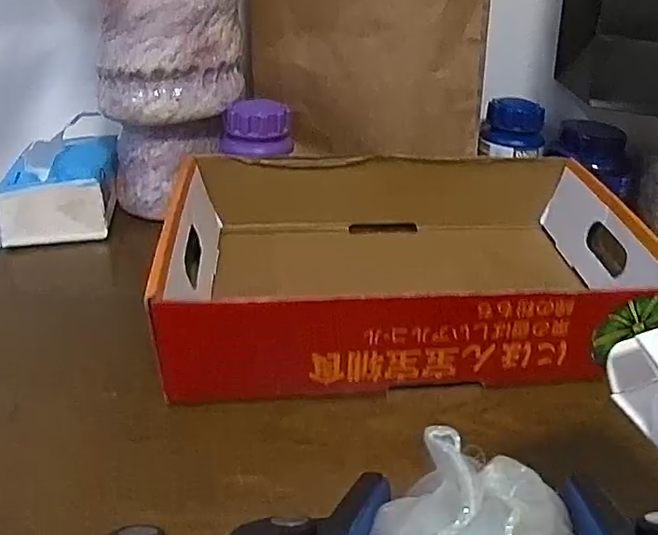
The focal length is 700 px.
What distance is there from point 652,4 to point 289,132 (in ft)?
1.049

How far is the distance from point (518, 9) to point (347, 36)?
0.175 meters

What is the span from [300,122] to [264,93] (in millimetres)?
43

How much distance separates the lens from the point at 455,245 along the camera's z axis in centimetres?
57.0

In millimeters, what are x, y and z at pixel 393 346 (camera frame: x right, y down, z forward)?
(36, 43, 382)

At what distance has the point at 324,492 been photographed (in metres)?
0.335

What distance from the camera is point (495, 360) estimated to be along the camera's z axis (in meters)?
0.394

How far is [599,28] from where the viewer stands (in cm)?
50.6

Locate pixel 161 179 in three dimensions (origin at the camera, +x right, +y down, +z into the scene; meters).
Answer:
(-0.147, -0.076, 0.590)

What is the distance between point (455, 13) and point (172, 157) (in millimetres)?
265

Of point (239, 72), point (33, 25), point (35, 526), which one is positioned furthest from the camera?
point (33, 25)

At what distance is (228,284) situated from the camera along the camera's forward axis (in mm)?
510

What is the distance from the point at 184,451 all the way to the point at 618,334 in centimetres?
26.2

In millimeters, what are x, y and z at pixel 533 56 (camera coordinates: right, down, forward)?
(190, -207, 631)

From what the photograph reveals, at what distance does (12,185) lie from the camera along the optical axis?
55.3 cm

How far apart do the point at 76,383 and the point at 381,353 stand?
192 mm

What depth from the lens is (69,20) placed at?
2.096ft

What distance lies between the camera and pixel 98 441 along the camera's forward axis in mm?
366

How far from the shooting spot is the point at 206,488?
33.7 cm

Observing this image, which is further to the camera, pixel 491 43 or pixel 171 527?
pixel 491 43

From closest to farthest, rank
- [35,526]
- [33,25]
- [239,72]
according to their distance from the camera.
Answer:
[35,526] < [239,72] < [33,25]

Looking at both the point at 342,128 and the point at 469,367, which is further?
the point at 342,128

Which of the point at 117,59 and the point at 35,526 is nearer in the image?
the point at 35,526
